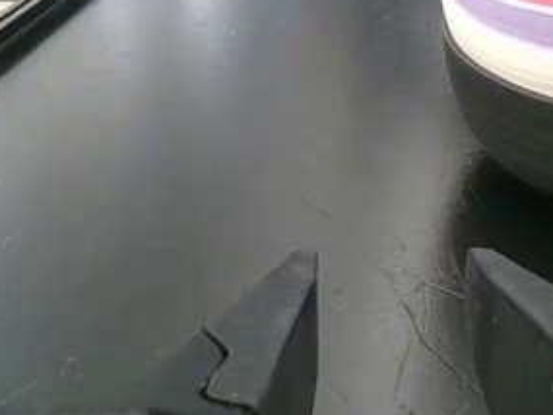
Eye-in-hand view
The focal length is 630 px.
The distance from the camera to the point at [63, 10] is 52.8 cm.
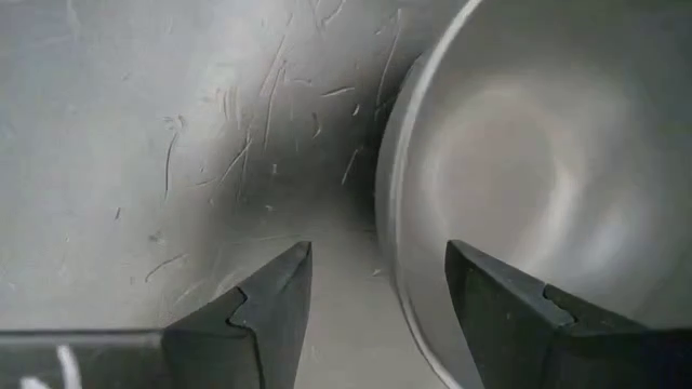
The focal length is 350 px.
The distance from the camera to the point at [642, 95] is 14.7 cm.
